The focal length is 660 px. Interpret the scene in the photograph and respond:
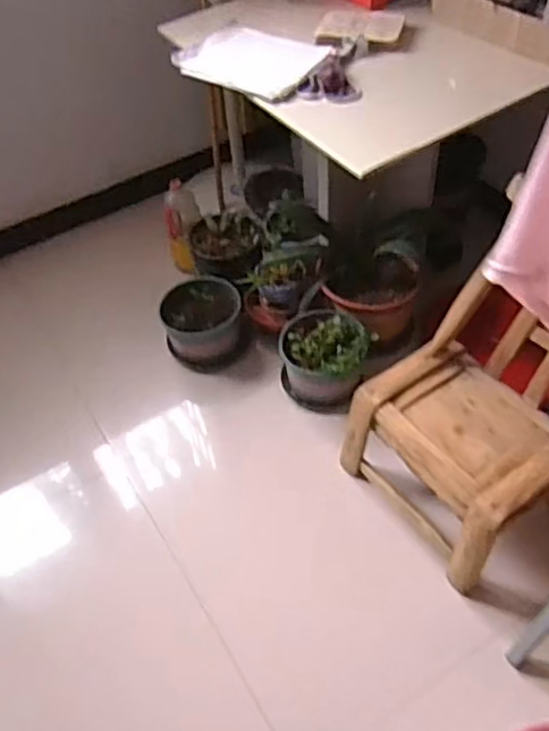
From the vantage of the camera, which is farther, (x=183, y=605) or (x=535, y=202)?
(x=183, y=605)

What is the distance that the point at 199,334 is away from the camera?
5.562 ft

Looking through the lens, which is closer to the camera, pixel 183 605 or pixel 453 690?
pixel 453 690

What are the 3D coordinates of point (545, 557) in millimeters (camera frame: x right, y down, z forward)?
(552, 392, 1336)

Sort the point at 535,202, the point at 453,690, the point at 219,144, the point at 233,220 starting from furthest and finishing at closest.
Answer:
the point at 219,144
the point at 233,220
the point at 453,690
the point at 535,202

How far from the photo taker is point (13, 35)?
6.002ft

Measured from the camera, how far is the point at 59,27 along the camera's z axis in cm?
183.9

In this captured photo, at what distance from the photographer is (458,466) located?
1210 millimetres

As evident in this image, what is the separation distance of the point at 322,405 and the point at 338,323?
0.21 meters

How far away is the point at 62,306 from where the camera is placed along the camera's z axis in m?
2.20

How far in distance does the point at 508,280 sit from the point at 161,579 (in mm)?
1081

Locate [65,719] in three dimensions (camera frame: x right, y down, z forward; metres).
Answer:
(-0.421, 0.714, 1.307)

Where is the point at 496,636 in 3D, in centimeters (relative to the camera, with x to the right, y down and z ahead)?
(41.5, 50.8, 121.8)

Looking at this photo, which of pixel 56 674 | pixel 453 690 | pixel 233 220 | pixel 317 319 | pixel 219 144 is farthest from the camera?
pixel 219 144

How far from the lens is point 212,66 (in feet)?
4.58

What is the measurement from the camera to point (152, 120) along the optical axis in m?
2.06

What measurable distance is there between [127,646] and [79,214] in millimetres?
1381

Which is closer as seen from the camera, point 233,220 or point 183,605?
point 183,605

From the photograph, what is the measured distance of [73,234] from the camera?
2198 mm

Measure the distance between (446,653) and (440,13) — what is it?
1.33m

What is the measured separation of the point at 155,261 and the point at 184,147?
1.203 ft

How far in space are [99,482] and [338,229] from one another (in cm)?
159.5

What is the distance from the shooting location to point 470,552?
1183 millimetres
